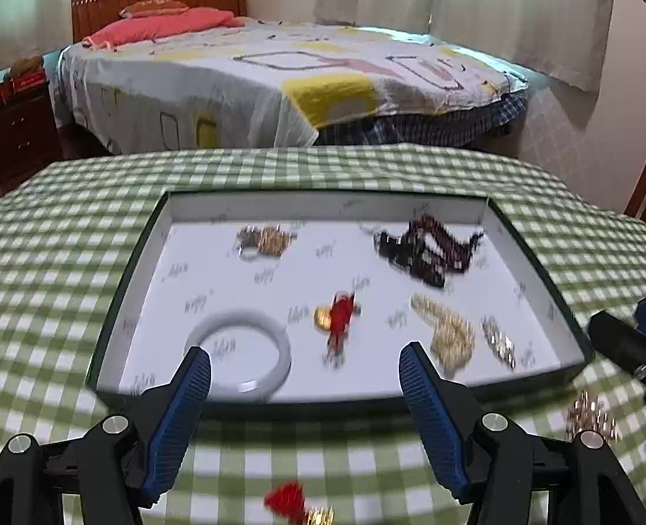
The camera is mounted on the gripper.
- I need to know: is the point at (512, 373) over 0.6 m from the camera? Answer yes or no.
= No.
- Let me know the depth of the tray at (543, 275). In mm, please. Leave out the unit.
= 264
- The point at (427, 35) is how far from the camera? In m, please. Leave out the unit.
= 1.556
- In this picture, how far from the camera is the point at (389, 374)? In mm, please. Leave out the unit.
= 224
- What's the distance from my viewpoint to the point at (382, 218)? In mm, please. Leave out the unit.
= 351
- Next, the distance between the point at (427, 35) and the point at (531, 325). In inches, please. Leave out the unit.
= 72.3
